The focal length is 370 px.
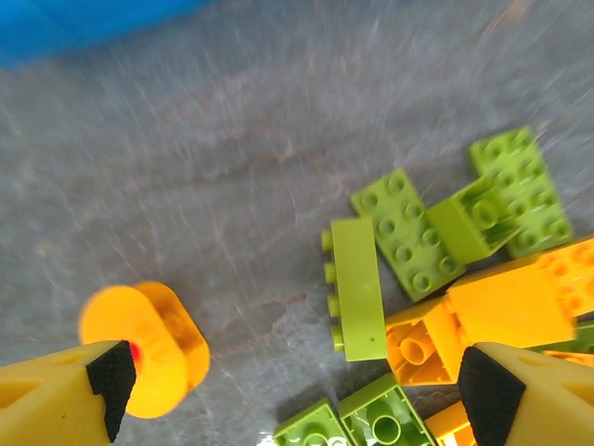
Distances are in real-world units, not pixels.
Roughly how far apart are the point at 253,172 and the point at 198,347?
0.10 meters

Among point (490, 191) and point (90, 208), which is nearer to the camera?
point (490, 191)

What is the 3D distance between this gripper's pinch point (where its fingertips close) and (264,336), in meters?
0.11

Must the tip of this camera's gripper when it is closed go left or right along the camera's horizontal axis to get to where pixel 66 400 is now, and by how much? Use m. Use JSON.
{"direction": "left", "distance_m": 0.044}

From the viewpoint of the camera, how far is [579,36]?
0.21 m

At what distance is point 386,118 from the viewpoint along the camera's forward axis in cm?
20.7

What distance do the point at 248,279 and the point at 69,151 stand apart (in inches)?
5.16

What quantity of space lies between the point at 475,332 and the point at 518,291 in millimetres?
26

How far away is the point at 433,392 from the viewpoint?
187 mm

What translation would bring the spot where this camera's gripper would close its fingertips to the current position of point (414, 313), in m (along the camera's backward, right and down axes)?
(-0.083, 0.058, 0.009)

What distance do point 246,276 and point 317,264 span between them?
1.56 inches

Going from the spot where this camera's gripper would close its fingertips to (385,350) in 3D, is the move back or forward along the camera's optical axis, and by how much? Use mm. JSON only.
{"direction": "forward", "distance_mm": 67}

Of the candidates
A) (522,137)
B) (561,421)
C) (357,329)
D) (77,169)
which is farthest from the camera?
(77,169)

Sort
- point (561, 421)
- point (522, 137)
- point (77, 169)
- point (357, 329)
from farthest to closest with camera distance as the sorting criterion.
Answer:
1. point (77, 169)
2. point (522, 137)
3. point (357, 329)
4. point (561, 421)

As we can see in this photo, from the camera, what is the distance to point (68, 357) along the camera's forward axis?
80mm

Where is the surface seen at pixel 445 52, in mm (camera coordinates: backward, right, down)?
(-210, 89, -99)

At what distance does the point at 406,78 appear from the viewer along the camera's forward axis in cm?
20.9

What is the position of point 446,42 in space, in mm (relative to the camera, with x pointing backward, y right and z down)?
(-210, 90, -105)

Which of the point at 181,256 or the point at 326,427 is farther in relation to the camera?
the point at 181,256

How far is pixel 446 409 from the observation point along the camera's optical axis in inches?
7.09

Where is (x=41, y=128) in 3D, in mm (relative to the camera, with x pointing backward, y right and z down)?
(-217, -151, -57)

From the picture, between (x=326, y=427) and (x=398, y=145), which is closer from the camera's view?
(x=326, y=427)

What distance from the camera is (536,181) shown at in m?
0.19

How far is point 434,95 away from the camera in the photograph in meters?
0.21

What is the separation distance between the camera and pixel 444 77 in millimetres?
208

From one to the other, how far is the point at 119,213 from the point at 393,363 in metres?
0.17

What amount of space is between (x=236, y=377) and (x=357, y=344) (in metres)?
0.07
